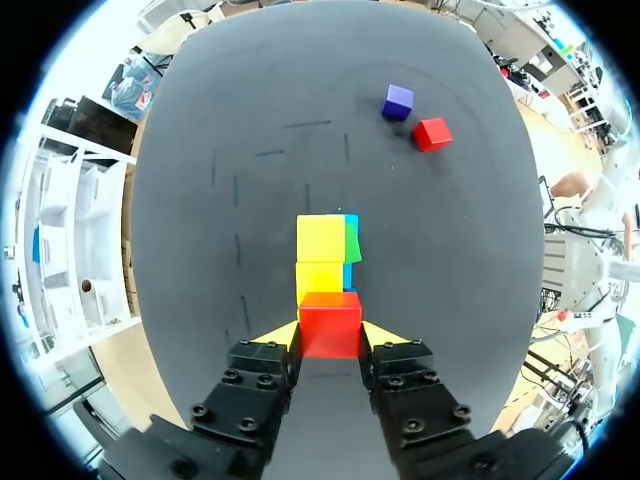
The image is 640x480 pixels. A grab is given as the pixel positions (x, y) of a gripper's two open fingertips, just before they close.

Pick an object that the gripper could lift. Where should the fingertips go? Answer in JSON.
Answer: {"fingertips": [[375, 100], [415, 113]]}

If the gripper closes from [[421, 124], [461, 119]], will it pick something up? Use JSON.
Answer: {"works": false, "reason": "finger_hits_object"}

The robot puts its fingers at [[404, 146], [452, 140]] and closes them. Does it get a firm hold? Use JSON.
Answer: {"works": true}

